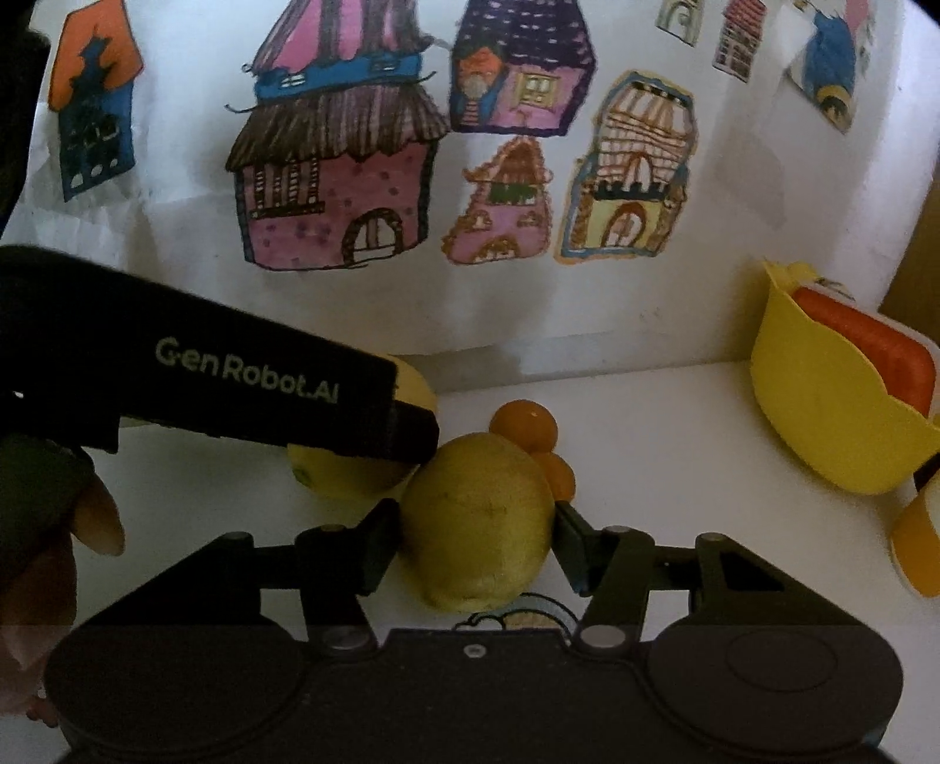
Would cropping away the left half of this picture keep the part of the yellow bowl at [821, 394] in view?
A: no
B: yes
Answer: B: yes
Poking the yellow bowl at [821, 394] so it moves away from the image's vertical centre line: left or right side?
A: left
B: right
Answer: A: left
